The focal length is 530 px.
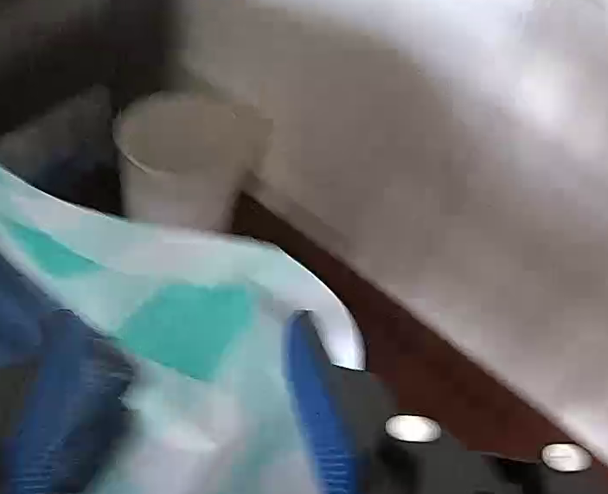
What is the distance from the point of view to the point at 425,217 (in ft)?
2.914

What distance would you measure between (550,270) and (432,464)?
0.815 metres

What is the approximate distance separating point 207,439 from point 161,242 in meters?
0.147

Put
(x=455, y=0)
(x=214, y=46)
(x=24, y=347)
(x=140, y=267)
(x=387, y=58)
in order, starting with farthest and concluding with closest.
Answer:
(x=214, y=46), (x=387, y=58), (x=455, y=0), (x=140, y=267), (x=24, y=347)

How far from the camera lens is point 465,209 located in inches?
32.74

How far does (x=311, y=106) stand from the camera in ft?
2.926

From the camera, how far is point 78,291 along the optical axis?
0.844 feet

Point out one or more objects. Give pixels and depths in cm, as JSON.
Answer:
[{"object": "dark sofa", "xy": [38, 26], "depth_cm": 66.4}, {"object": "white bin", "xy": [185, 157], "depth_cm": 97.3}, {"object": "dark wooden floor", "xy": [419, 363], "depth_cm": 99.8}]

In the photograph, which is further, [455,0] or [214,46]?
[214,46]

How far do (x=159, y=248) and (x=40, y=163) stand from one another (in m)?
0.621

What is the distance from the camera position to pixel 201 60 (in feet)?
3.172

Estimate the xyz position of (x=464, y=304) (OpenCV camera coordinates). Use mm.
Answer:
(294, 107, 941)

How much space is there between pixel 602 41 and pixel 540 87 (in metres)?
0.114

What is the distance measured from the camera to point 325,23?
2.557 feet

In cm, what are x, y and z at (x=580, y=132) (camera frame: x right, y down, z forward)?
(38.5, -14.0, 64.8)

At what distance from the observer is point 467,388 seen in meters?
0.987

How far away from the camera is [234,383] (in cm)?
22.2

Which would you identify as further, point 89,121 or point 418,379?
point 418,379
